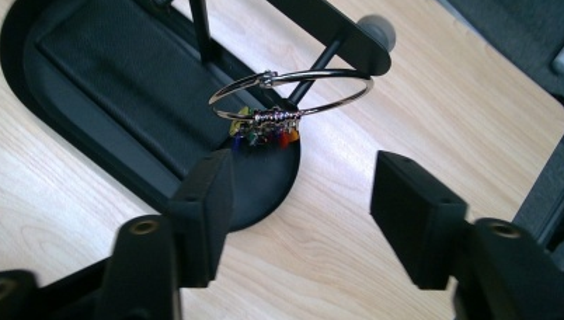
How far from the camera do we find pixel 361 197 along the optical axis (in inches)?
12.72

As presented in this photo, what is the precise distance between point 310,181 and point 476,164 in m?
0.193

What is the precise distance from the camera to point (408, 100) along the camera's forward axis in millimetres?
342

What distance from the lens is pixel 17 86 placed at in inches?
10.92

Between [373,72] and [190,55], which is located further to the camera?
[190,55]

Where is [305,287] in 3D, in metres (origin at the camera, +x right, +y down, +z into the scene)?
(0.023, 0.128, 0.306)

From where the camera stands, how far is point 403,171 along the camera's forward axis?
89mm

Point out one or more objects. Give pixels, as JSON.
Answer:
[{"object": "silver bracelet", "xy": [293, 93]}]

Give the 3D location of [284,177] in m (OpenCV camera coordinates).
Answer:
(0.002, 0.018, 0.309)

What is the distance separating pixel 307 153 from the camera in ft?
1.047

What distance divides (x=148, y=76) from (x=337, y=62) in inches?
7.78

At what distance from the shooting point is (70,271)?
275mm

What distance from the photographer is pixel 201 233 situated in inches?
2.86

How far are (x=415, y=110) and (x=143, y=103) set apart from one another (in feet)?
0.948

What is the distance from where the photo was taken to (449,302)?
32.6 cm

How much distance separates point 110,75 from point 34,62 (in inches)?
2.72

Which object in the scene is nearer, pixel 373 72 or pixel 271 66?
pixel 373 72

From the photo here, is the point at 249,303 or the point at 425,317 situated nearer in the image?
the point at 249,303
